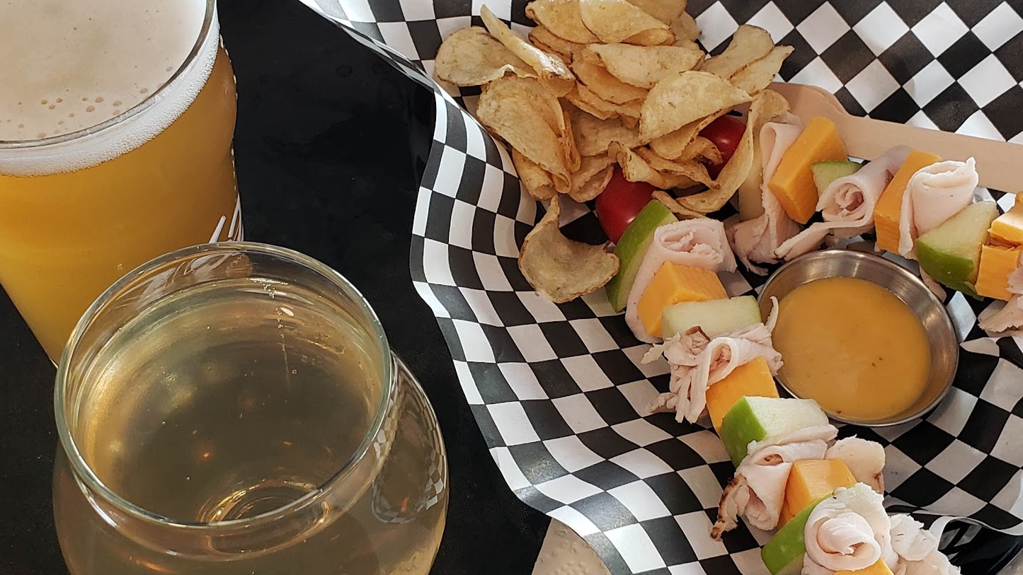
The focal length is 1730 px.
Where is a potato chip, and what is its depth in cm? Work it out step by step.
Location: (740, 158)
Opposite edges: (702, 212), (779, 95)
Size in pixels = sqrt((779 - 702)^2 + (212 - 95)^2) = 140 px
Actual size ≈ 4.4 cm
Depth = focal length * actual size / size in pixels = 1730 * 4.4 / 140 = 54.4 cm
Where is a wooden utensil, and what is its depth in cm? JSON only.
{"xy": [999, 159], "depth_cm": 53.2}
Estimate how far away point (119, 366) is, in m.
0.42
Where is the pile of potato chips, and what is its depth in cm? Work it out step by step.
Location: (614, 102)
Opposite edges: (435, 73), (782, 112)
Size in pixels = sqrt((782 - 435)^2 + (112 - 73)^2) = 349 px
Actual size ≈ 11.1 cm
Depth = focal length * actual size / size in pixels = 1730 * 11.1 / 349 = 55.0 cm
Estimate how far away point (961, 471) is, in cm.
52.5
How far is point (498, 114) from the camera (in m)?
0.54
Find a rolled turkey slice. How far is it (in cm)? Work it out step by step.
Location: (772, 214)
Opposite edges: (754, 271), (784, 114)
Size in pixels = sqrt((784 - 754)^2 + (271 - 114)^2) = 160 px
Actual size ≈ 5.1 cm
Depth = focal length * actual size / size in pixels = 1730 * 5.1 / 160 = 55.1 cm
